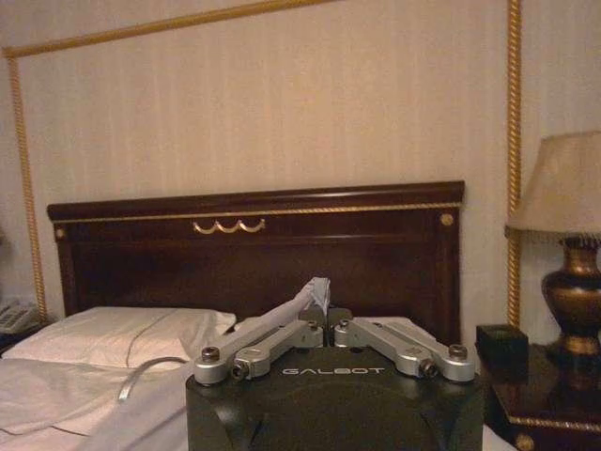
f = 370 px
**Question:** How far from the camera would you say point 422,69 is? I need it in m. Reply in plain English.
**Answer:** The distance from the camera to point 422,69 is 1.444 m.

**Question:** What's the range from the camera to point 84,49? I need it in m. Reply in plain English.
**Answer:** Point 84,49 has a depth from the camera of 1.796 m.

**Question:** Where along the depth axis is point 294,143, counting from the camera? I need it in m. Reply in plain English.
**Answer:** The depth of point 294,143 is 1.600 m.

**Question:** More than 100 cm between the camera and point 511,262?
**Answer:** yes

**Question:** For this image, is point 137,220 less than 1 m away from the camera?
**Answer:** no

